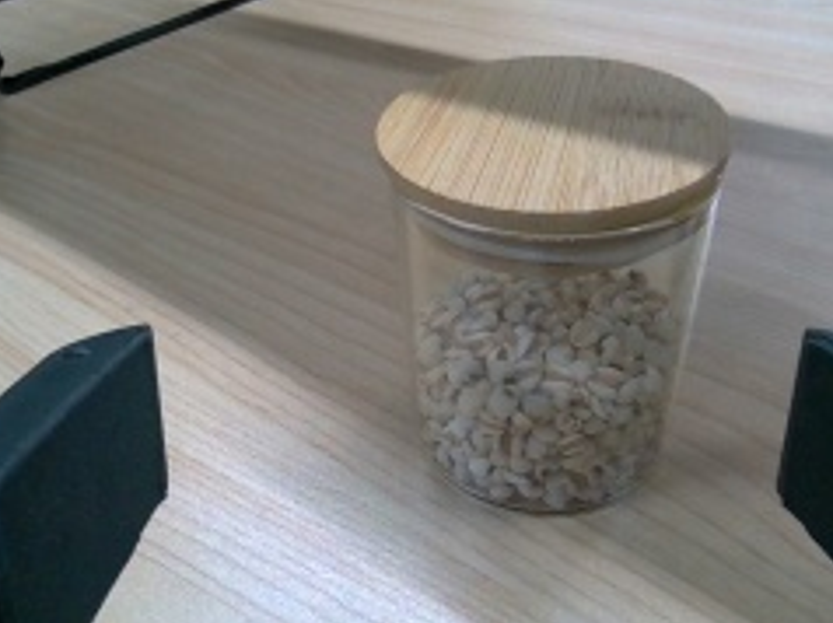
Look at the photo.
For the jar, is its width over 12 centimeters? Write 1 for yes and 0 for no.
0
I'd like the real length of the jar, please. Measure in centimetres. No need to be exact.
10 centimeters
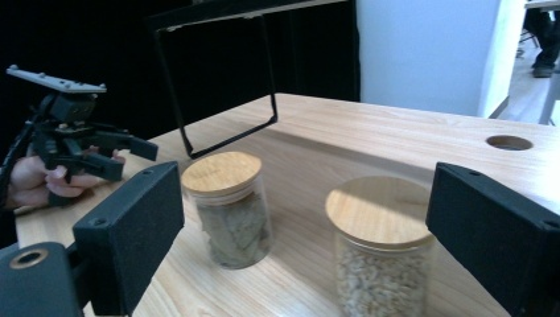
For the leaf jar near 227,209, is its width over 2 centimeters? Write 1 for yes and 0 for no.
1
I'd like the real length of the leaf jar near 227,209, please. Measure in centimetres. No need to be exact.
10 centimeters
